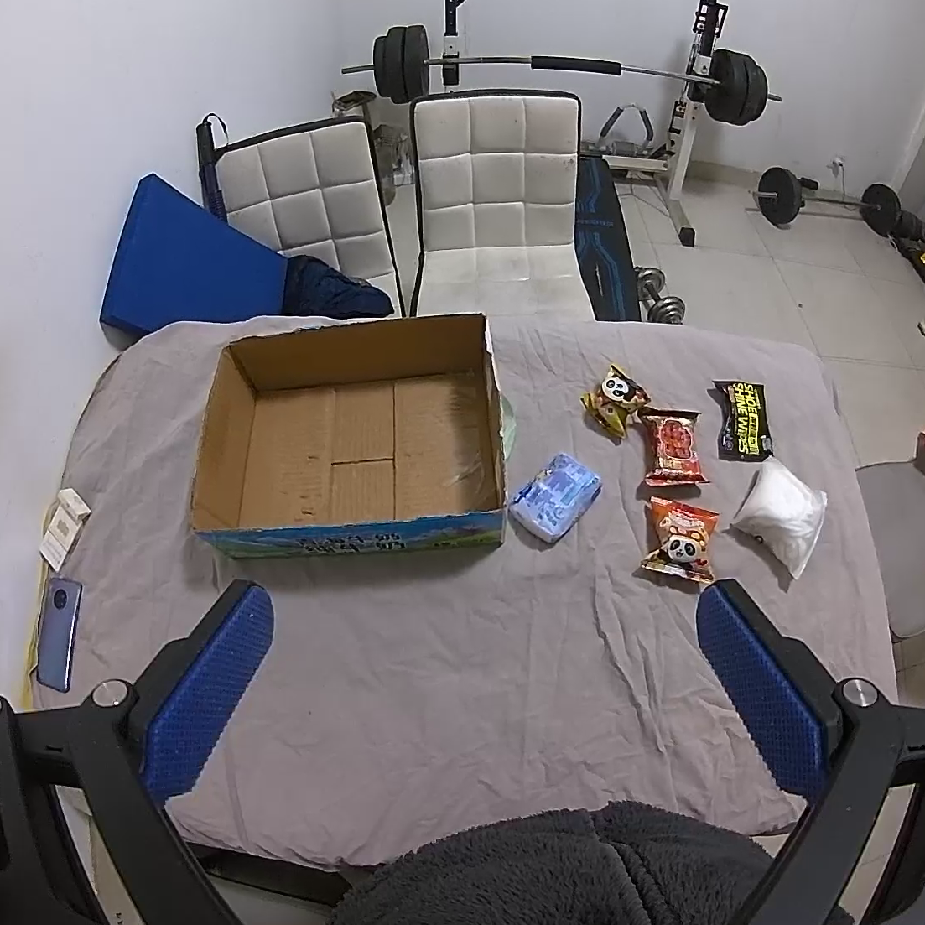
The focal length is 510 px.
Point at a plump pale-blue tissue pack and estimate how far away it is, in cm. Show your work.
Location: (557, 496)
Opposite edges: (527, 530), (584, 464)
Apparent span = sqrt((584 - 527)^2 + (530 - 464)^2) = 87 px
Actual span: about 9.9 cm
Depth = focal length * actual span / apparent span = 510 * 9.9 / 87 = 58.0 cm
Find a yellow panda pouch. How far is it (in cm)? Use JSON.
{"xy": [615, 400], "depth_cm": 62.0}
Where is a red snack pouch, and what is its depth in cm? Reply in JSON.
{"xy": [674, 448], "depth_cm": 60.6}
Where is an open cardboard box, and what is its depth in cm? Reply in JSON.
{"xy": [355, 442], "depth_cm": 63.5}
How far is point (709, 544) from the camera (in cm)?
56.0
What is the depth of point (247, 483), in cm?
60.4
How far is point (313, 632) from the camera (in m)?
0.508
